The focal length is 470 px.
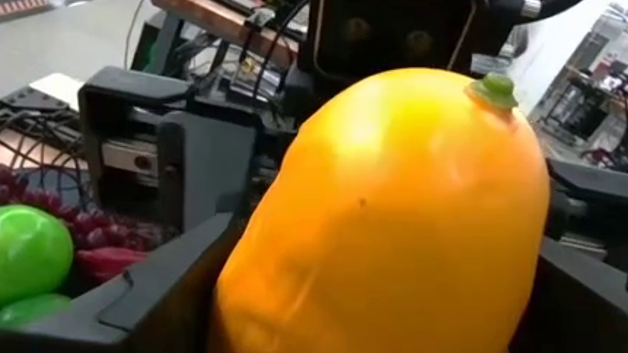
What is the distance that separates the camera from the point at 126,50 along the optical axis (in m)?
2.984

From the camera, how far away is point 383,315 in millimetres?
69

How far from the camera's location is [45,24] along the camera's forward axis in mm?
2803

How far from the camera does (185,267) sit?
7.8 centimetres

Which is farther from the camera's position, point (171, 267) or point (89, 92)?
point (89, 92)

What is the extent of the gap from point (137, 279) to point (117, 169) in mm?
108

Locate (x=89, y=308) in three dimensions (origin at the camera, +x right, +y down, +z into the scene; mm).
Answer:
(-30, 18, 64)

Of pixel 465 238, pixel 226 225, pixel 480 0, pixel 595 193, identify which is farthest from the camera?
pixel 595 193

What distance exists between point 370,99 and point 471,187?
2.1cm

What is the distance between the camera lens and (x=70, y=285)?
39.9 centimetres

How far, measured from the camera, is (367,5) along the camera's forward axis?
143 millimetres

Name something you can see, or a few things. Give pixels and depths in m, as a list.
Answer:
- green fruit (8, 253): 0.351 m

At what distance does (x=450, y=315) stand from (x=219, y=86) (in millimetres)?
2625

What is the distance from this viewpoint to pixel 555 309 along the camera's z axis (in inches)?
3.02

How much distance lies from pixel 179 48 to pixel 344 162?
6.268 ft

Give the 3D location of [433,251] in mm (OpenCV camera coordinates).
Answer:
(17, 11, 67)

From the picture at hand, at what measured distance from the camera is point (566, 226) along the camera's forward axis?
17.0 centimetres

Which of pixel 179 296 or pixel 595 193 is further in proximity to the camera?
pixel 595 193
